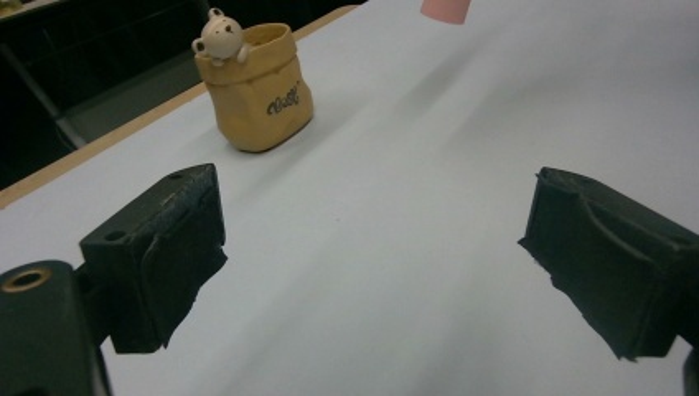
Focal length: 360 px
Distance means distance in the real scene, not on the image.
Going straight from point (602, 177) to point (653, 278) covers 17.0 centimeters.
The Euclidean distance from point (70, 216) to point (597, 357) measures 35.3 centimeters.
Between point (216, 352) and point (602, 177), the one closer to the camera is point (216, 352).
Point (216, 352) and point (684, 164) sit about 26.9 centimeters from each other.
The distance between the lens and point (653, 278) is 6.2 centimeters.
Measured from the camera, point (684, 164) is 19.9 centimeters away.
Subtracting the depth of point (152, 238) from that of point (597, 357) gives 6.6 centimeters.
